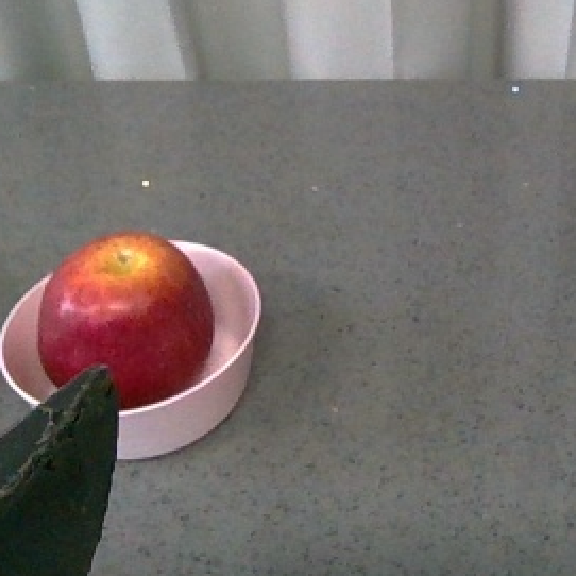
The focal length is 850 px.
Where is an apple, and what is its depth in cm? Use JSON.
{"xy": [126, 307], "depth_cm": 36.3}
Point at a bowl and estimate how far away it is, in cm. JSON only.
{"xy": [164, 426], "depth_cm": 36.9}
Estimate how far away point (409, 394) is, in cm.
41.3
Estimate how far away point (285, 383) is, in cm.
41.9
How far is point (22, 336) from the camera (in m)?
0.40
